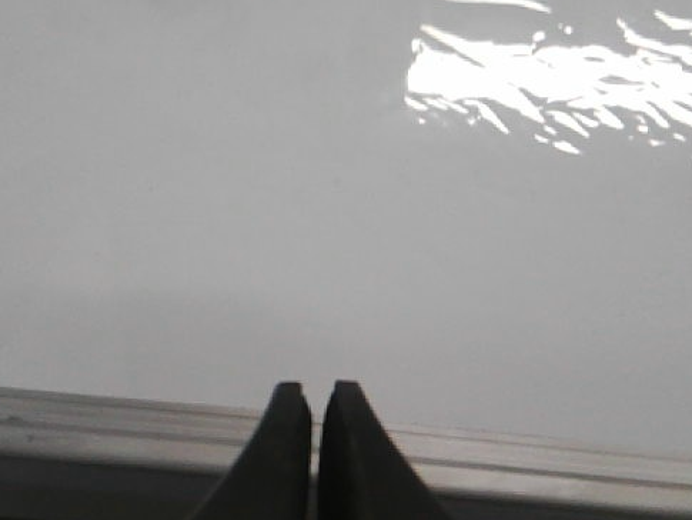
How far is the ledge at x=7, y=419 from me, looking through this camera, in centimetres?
Estimated at 21.7 cm.
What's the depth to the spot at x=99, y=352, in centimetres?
It's about 22.3 cm away.
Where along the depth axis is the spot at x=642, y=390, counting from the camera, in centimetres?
That's 22.6 cm.
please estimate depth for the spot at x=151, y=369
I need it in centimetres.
Approximately 22.3 cm.
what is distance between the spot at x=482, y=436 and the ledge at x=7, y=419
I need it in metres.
Somewhere around 0.147 m.
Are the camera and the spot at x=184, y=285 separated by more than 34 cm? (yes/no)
no
